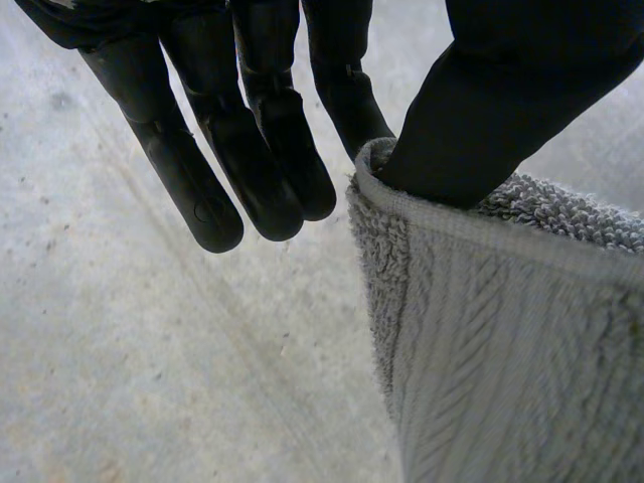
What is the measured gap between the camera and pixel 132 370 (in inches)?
24.25

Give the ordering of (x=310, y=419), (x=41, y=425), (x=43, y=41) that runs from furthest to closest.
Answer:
(x=43, y=41)
(x=310, y=419)
(x=41, y=425)

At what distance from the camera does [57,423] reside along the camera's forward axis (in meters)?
0.561

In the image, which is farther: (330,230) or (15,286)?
(330,230)

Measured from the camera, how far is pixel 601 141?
130.0 centimetres

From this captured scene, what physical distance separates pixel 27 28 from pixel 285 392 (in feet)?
2.958

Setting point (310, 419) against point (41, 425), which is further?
point (310, 419)

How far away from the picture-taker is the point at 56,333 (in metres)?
0.605

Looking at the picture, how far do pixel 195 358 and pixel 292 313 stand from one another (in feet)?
0.608

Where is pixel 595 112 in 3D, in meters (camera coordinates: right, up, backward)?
(0.948, 0.463, -1.364)

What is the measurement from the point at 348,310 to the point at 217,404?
0.290 meters

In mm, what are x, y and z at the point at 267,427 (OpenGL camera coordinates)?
(-91, -298, -644)

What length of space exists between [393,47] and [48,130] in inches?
36.13

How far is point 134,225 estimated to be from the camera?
71.2 centimetres

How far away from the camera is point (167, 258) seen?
0.706 m

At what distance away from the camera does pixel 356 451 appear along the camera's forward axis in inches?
26.42

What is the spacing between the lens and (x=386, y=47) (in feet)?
3.779

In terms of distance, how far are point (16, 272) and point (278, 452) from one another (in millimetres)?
507

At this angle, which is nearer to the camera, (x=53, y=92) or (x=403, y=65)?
(x=53, y=92)

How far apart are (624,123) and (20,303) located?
180.7 cm

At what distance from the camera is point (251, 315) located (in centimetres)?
71.1

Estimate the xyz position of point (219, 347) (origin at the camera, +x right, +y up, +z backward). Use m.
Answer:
(-0.176, -0.175, -0.672)

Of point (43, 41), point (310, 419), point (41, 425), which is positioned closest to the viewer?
point (41, 425)
